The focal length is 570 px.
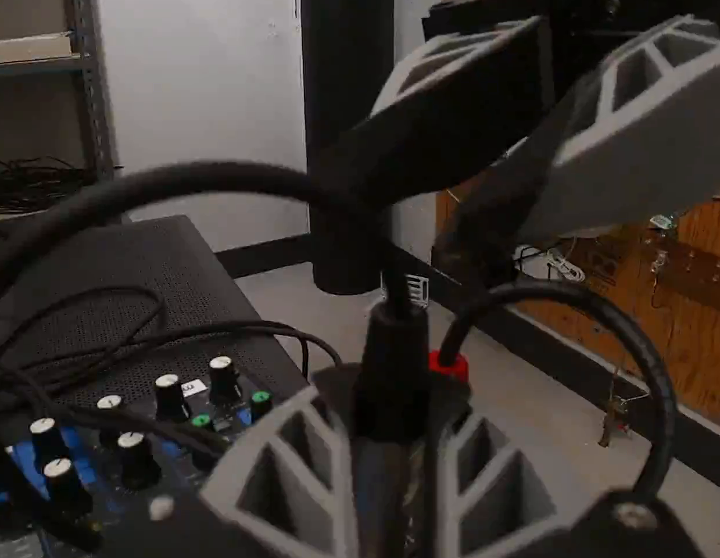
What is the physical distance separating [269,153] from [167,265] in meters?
1.456

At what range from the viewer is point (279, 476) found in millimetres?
96

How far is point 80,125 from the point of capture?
5.042ft

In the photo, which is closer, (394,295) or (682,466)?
(394,295)

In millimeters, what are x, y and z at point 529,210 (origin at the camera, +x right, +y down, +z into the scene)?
(30, -12, 98)

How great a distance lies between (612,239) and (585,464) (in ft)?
1.544

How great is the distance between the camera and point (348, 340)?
1.624m

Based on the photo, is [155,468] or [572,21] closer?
[572,21]

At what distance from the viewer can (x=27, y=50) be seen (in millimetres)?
1203

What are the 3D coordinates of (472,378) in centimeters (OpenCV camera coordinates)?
(28.6, 25.7, 142.9)

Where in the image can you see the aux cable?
(224, 170)

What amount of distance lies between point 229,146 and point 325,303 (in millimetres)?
584

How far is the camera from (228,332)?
14.49 inches

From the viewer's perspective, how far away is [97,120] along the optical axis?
4.478 feet

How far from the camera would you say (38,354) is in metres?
0.346

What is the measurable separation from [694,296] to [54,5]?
66.22 inches

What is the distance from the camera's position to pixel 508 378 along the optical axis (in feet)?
4.657
